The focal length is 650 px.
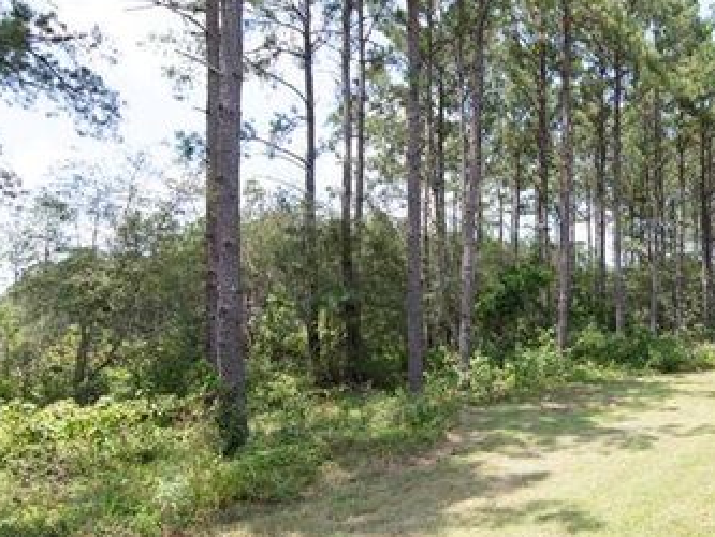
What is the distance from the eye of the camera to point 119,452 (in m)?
8.18

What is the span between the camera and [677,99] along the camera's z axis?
66.1ft

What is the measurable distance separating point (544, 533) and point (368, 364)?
10.1 m

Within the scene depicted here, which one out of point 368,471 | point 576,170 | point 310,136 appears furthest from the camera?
point 576,170

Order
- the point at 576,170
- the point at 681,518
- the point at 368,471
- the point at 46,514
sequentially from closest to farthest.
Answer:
the point at 681,518 < the point at 46,514 < the point at 368,471 < the point at 576,170

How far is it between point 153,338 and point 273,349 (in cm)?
260

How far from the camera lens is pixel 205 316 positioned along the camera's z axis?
13.6 metres

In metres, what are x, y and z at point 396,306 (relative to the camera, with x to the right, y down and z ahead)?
(1.26, 0.98, 16.18)

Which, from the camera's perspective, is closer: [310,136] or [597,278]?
[310,136]

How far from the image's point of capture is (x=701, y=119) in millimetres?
20980

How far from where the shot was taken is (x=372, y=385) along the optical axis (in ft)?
48.3

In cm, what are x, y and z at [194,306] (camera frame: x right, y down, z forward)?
(-272, 83, 1408)

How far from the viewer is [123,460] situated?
8.05 metres

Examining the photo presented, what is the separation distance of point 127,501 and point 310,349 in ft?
28.0

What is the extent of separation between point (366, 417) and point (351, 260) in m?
5.57

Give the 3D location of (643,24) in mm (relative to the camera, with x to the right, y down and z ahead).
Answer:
(8232, -6861, 17429)

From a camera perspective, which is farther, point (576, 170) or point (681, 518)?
point (576, 170)

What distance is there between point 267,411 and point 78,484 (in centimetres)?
392

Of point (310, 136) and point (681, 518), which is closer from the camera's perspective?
point (681, 518)

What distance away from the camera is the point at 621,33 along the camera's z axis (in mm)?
15867

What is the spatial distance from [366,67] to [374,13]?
1195 millimetres

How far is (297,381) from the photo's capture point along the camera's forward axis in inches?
539

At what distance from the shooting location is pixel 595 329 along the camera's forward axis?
17550mm
